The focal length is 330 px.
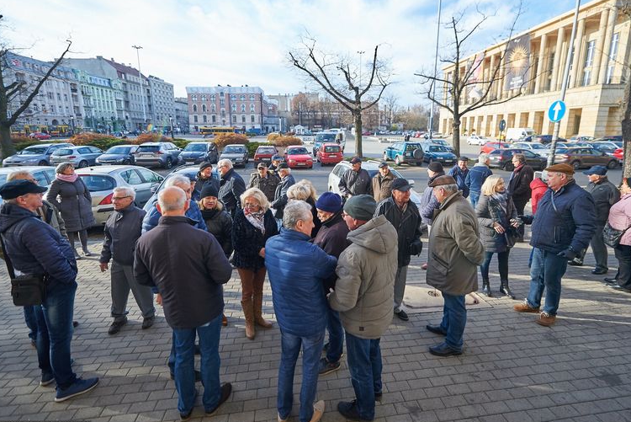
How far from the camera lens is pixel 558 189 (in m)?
4.10

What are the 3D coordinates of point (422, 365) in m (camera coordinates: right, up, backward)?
(1.19, -1.72, -3.67)

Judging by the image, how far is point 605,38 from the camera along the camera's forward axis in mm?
41128

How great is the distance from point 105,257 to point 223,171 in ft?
9.09

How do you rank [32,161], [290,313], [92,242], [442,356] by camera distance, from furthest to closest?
[32,161], [92,242], [442,356], [290,313]

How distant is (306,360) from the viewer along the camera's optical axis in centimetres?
266

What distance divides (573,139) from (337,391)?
49.3m

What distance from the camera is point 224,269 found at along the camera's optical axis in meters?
2.71

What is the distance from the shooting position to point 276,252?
8.18ft

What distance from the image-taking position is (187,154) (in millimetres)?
21806

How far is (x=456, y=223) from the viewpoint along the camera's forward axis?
11.3 ft

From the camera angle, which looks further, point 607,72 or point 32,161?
point 607,72

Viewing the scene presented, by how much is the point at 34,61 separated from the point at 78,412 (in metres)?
99.6

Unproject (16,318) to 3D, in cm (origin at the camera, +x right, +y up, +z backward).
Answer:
(-423, -152, -472)

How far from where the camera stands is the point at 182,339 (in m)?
2.79

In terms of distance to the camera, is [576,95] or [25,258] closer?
[25,258]

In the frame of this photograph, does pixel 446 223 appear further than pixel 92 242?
No

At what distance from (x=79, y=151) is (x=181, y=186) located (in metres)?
22.9

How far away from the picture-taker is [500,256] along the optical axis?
17.0 ft

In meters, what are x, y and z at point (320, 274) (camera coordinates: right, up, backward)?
(0.04, -0.47, -2.47)

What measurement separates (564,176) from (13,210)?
575 cm

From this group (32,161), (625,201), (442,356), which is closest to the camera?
(442,356)

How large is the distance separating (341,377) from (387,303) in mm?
1287
